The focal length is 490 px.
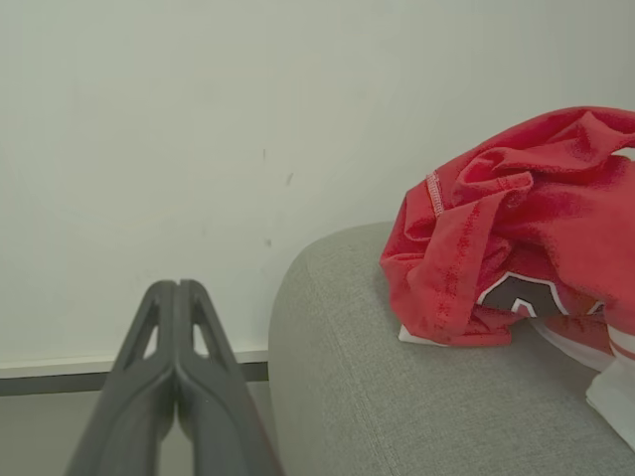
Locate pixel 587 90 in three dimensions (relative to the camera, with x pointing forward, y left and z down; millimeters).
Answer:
(692, -319, -175)

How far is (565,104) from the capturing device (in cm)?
69.8

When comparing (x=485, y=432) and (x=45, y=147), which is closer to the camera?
(x=485, y=432)

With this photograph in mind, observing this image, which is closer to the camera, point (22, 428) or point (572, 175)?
point (572, 175)

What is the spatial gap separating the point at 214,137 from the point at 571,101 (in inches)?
17.38

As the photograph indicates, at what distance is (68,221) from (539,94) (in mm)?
625

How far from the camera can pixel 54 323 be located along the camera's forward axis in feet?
2.235

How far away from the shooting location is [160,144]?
612 millimetres

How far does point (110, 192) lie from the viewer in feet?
2.039

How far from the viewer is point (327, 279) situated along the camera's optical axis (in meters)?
0.476

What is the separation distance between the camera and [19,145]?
1.884 ft

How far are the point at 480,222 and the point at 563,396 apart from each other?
112 mm

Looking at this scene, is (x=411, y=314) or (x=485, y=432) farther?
(x=411, y=314)

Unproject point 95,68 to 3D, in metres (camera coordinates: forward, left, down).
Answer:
(0.562, 0.265, -0.209)

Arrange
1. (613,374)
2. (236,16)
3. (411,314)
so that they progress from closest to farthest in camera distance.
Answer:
(613,374), (411,314), (236,16)

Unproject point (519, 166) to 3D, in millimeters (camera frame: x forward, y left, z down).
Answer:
(345, -122, -43)

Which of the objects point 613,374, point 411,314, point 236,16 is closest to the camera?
point 613,374

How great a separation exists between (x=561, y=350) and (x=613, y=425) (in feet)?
0.212

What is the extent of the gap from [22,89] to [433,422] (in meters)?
0.577

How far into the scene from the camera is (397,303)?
0.381 m

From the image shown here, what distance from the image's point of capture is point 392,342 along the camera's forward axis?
0.376 meters

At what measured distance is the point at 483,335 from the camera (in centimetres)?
35.0

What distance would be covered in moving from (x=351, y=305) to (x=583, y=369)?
0.166 metres
